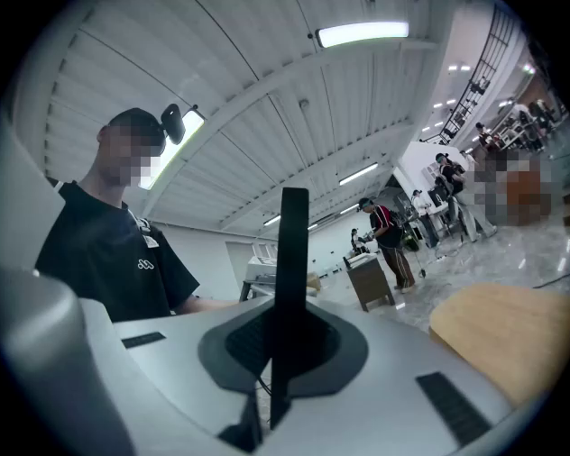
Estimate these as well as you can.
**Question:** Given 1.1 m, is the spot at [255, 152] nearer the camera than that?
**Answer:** no

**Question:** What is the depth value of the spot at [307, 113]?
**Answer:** Roughly 1.58 m from the viewpoint.

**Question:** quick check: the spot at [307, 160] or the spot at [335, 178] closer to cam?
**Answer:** the spot at [307, 160]

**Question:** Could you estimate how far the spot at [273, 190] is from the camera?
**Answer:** Roughly 2.97 m.

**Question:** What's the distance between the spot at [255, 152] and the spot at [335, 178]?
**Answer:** ~2.55 m

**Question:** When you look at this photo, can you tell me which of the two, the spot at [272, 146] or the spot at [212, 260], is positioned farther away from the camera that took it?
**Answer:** The spot at [212, 260] is deeper.

